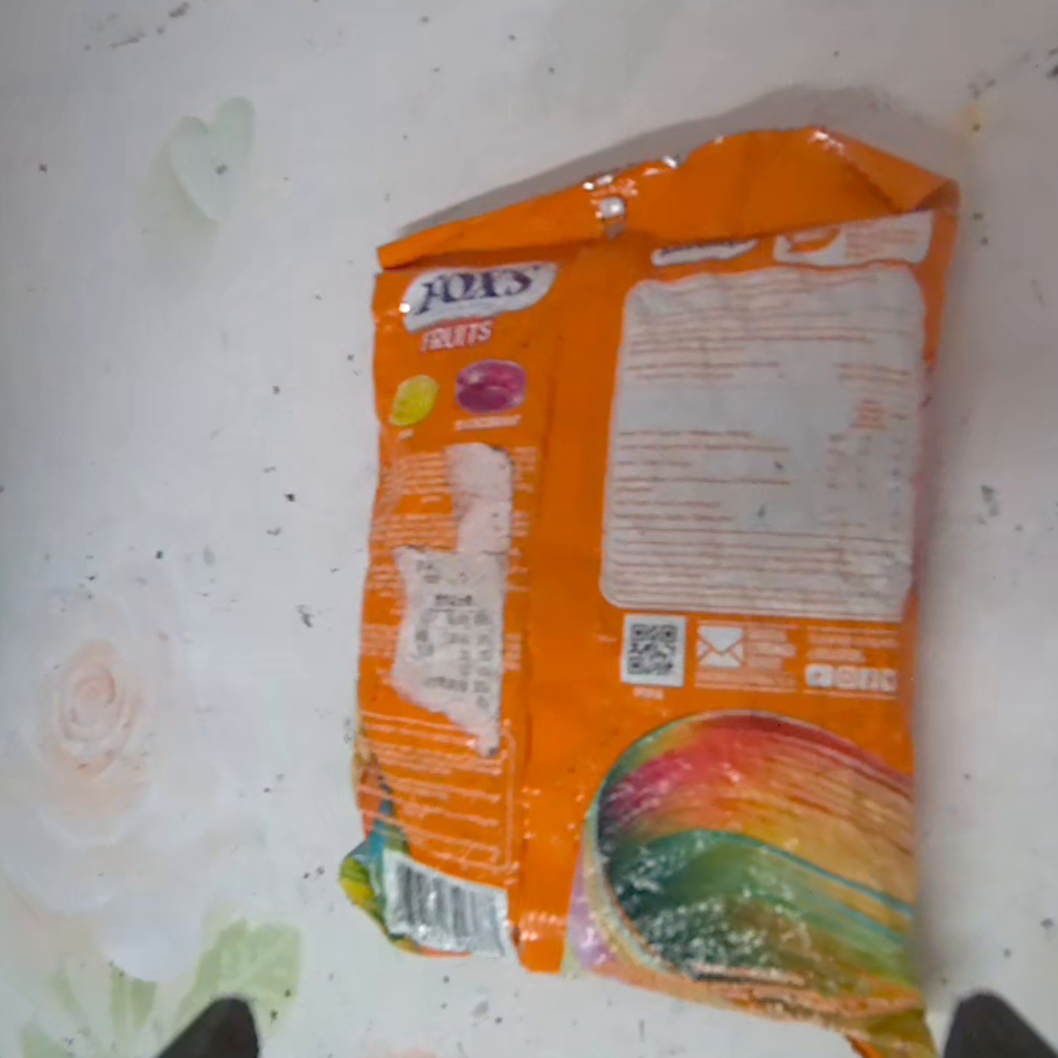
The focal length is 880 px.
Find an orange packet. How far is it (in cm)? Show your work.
Location: (657, 345)
Edges: (363, 606), (914, 620)
Apparent size = √((914 − 363)² + (620 − 606)²) = 551 px
Real size ≈ 11.5 cm
Depth = focal length × real size / apparent size = 880 × 11.5 / 551 = 18.4 cm
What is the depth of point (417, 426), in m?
0.20
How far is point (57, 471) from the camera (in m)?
0.28
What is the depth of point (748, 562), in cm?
16.1
